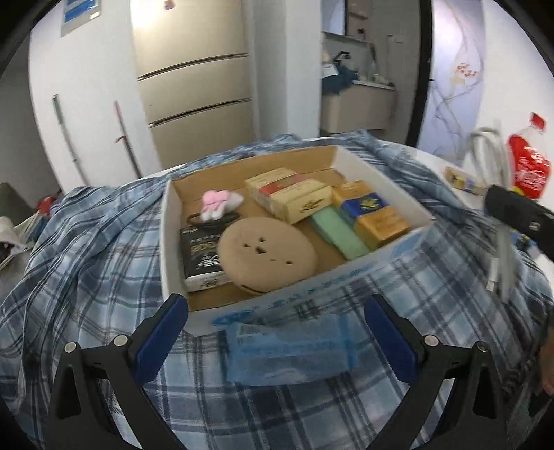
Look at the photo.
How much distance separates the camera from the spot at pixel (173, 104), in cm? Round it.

77 cm

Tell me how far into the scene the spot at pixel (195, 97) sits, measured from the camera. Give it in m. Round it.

0.79 m

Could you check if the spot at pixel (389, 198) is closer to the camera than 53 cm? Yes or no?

Yes

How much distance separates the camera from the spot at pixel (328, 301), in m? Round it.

0.16 m

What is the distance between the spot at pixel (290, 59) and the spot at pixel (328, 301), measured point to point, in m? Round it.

1.27 m

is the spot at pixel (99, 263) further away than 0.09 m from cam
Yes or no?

Yes

